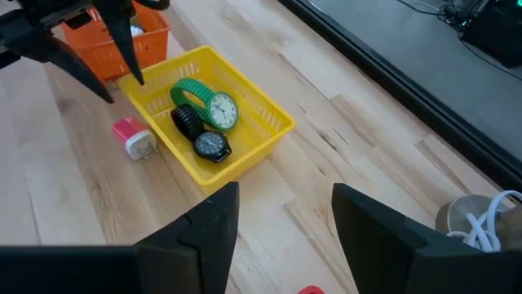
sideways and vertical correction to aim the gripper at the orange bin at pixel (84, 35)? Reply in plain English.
For a straight-on approach to the orange bin at pixel (84, 35), shift the end effector 26.9 cm to the left and 7.6 cm up.
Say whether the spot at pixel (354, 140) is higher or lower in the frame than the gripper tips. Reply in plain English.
The spot at pixel (354, 140) is higher in the frame.
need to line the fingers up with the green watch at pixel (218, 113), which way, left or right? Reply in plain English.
The green watch at pixel (218, 113) is positioned to the gripper's left.
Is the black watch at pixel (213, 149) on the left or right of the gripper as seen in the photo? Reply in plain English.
To bring the tool in line with the black watch at pixel (213, 149), nudge it left.
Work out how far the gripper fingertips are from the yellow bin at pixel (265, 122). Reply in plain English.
The Euclidean distance from the gripper fingertips to the yellow bin at pixel (265, 122) is 19.0 cm.
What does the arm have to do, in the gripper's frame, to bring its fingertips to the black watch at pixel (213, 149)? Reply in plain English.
In the gripper frame, the offset from the fingertips to the black watch at pixel (213, 149) is 6.1 cm to the left, 4.3 cm down and 16.4 cm forward.
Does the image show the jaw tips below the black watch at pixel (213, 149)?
Yes.
